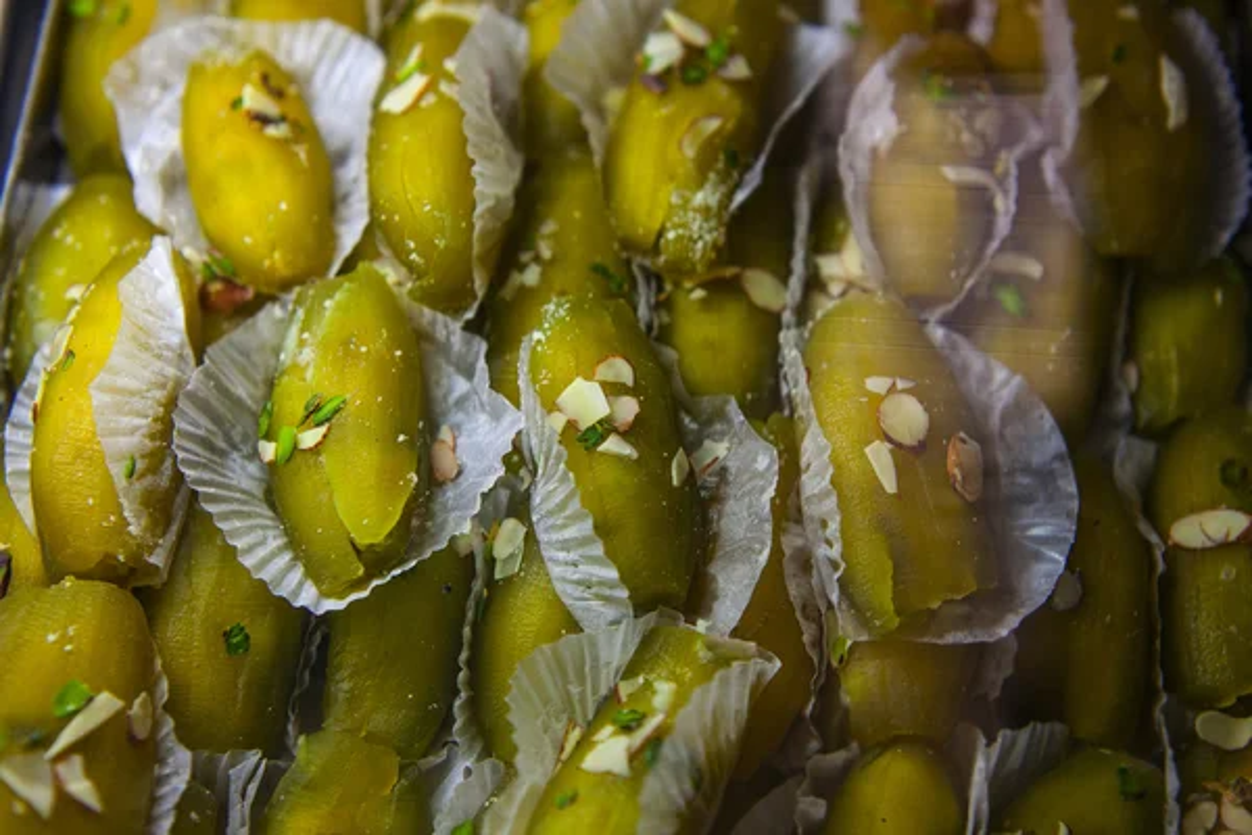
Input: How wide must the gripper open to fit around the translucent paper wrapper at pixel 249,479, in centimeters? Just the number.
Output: 6.9
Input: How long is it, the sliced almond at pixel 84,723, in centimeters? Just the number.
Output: 1.7
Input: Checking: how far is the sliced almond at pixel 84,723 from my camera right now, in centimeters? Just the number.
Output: 31.2
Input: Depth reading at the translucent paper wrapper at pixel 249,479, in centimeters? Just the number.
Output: 35.2
